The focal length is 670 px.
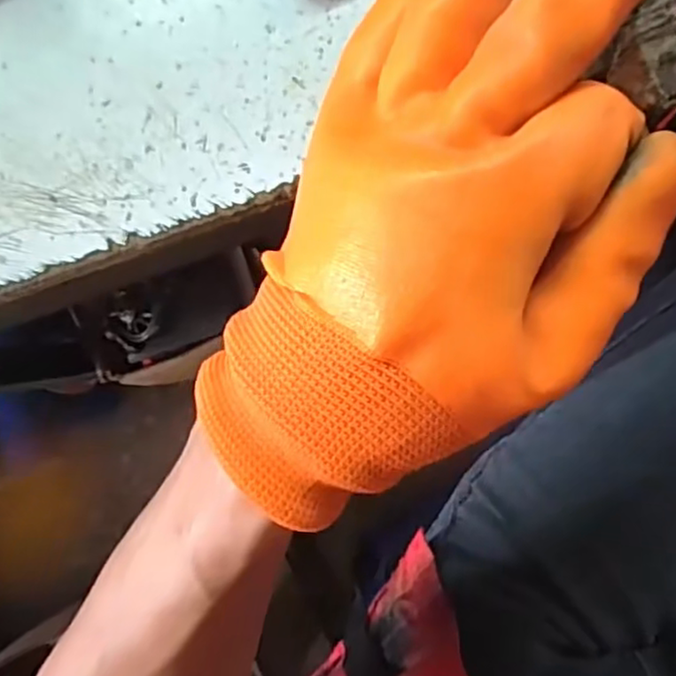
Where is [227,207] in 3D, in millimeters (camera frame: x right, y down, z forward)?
(-43, -56, 279)

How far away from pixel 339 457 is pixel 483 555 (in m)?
0.241

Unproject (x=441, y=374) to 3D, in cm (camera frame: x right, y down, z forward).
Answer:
(2.8, 0.8, 17.3)

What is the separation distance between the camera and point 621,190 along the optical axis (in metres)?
0.165

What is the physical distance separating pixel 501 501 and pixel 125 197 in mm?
273

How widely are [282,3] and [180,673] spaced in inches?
10.57

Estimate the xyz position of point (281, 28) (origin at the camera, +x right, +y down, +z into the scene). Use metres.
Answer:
(-0.022, -0.132, 0.275)

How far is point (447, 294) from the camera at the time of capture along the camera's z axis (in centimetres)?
16.1

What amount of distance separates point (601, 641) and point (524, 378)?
0.300m

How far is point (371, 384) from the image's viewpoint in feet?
0.589

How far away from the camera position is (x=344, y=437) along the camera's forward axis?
189 mm

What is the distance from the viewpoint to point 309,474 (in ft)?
0.648

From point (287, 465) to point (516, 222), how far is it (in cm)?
9.5

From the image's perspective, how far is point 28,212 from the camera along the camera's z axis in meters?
0.295

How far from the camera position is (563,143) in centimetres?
15.6

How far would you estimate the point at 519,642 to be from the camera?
39.3 cm

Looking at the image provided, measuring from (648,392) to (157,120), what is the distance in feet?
0.999

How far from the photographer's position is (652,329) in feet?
1.325
